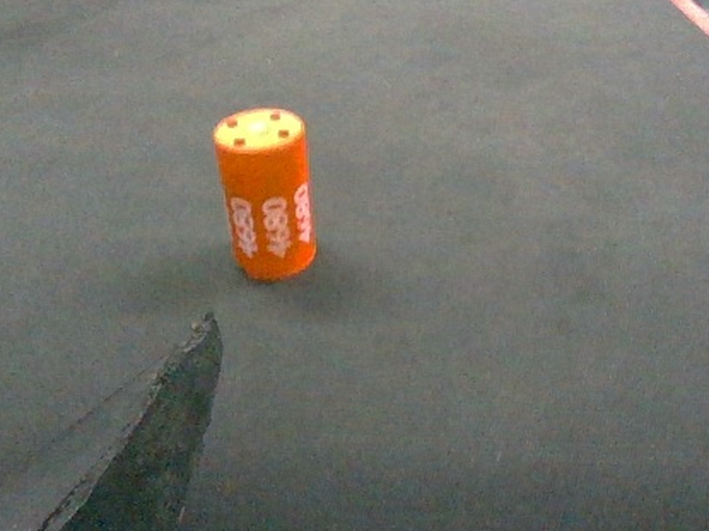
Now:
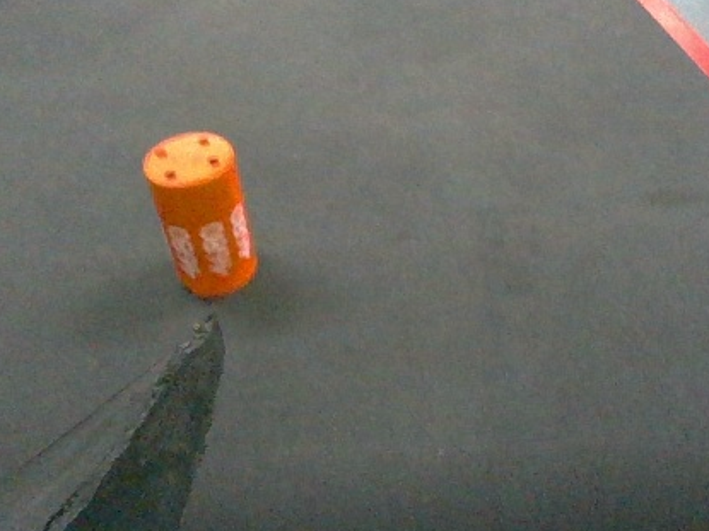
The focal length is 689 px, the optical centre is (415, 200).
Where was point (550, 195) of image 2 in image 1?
[627, 213]
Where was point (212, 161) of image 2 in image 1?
[282, 133]
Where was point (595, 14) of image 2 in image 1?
[675, 56]
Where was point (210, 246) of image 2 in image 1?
[271, 223]
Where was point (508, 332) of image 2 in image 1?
[578, 339]
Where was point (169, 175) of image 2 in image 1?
[239, 141]
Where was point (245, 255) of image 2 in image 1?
[304, 239]
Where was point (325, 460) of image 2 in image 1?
[372, 449]
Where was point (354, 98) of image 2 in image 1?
[425, 113]
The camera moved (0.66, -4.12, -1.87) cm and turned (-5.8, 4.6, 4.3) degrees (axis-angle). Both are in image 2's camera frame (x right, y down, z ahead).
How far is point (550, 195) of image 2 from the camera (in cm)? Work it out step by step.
Same point in image 1: (627, 213)
Lens distortion: small
With the camera's turn undone = (627, 213) rotated by (5.8, -4.6, -4.3) degrees = (566, 130)
Parallax in y = 130 - 195 = -65 px
Pixels from centre = 130 - 200 = -70 px
Depth = (focal length * move down - pixels from centre * move ahead) / parallax = (689 * (-4.12) - (-70) * (-1.87)) / (-65) = (-2838.68 - 130.9) / (-65) = -2969.58 / (-65) = 45.7 cm
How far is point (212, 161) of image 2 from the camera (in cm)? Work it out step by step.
Same point in image 1: (282, 133)
Lens distortion: small
With the camera's turn undone = (282, 133) rotated by (5.8, -4.6, -4.3) degrees = (214, 72)
Parallax in y = 72 - 161 = -89 px
Pixels from centre = 72 - 200 = -128 px
Depth = (focal length * move down - pixels from centre * move ahead) / parallax = (689 * (-4.12) - (-128) * (-1.87)) / (-89) = (-2838.68 - 239.36) / (-89) = -3078.04 / (-89) = 34.6 cm
